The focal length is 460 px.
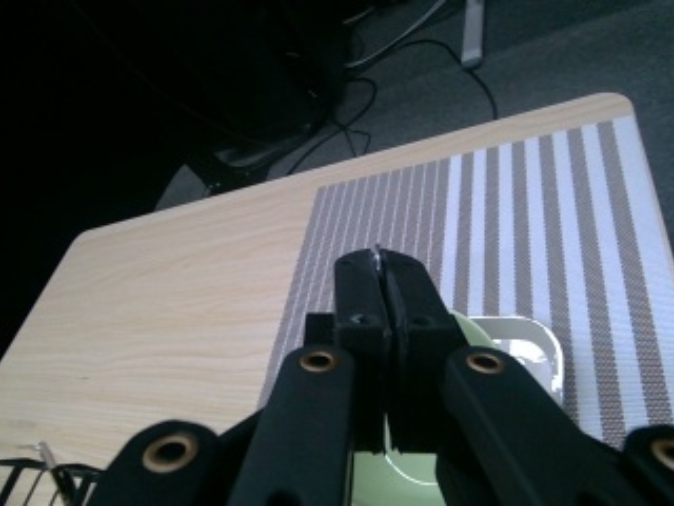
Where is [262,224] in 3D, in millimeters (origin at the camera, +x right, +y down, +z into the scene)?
(-87, -33, 530)

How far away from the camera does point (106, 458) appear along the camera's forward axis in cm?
43.6

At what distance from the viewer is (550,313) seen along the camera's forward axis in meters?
0.313

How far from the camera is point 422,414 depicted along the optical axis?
0.080m

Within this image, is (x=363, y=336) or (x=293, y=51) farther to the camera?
(x=293, y=51)

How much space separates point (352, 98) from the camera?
1.979m

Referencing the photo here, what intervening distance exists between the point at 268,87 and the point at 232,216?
1253 millimetres

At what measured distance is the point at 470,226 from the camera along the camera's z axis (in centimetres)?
38.7

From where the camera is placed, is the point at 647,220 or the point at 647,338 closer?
the point at 647,338

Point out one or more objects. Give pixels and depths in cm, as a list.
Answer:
- bowl (388, 477): 28.2 cm

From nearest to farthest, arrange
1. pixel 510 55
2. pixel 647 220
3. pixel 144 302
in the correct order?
pixel 647 220 → pixel 144 302 → pixel 510 55

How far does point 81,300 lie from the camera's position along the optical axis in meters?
0.634

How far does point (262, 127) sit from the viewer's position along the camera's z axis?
6.005 ft

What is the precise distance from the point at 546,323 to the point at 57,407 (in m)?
0.525

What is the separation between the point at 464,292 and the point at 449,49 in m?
1.743

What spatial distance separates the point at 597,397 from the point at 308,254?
0.278 m

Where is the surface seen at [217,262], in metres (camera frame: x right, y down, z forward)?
(-0.139, 0.011, 0.529)

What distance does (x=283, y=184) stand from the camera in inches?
21.93
